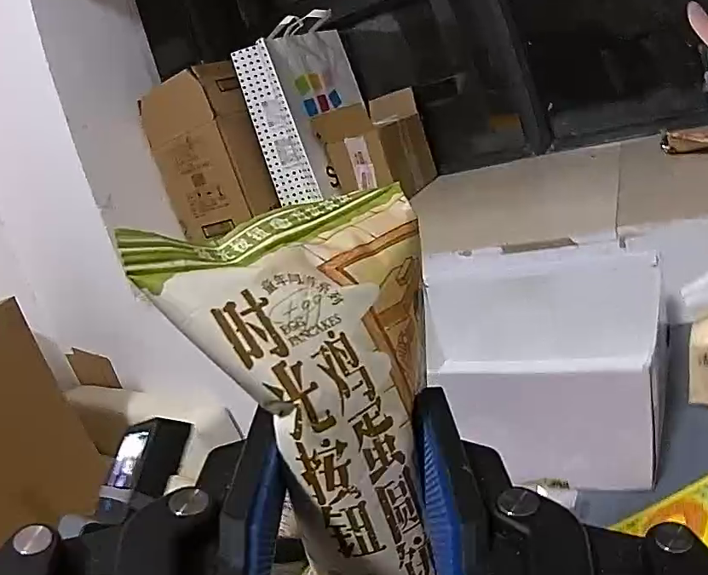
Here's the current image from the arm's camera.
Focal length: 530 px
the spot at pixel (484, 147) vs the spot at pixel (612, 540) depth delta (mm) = 1065
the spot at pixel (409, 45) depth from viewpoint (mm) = 1109
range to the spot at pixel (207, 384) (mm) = 1041
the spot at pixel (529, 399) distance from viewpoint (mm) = 369
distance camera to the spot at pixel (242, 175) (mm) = 1016
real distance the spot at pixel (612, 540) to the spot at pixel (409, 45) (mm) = 1202
